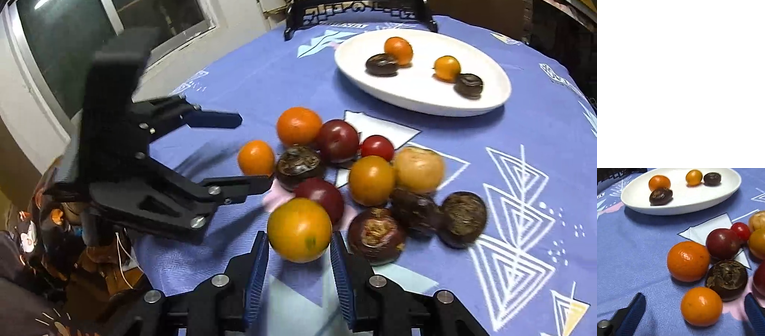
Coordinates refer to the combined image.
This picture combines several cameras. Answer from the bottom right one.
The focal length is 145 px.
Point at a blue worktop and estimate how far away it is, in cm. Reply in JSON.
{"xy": [602, 262], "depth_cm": 19.2}
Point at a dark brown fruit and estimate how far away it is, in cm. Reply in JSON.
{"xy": [726, 280], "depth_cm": 12.8}
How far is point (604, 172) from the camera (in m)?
0.382
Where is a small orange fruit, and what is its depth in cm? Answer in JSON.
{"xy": [701, 306], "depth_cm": 10.7}
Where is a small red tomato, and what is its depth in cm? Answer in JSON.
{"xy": [741, 231], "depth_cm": 16.8}
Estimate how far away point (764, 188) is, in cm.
28.4
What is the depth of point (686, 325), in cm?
12.8
